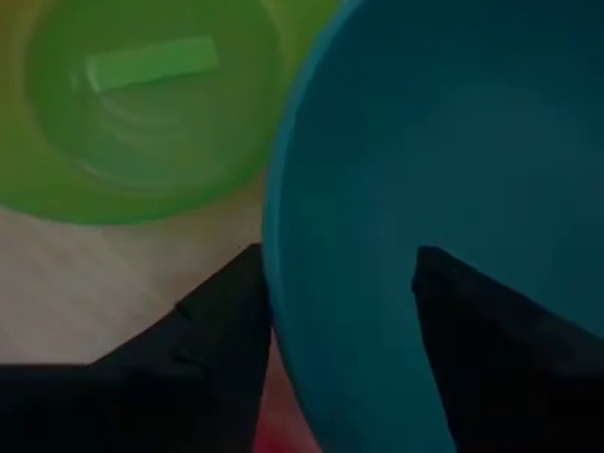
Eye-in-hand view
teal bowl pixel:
514,137
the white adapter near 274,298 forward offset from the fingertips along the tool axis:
Not visible.
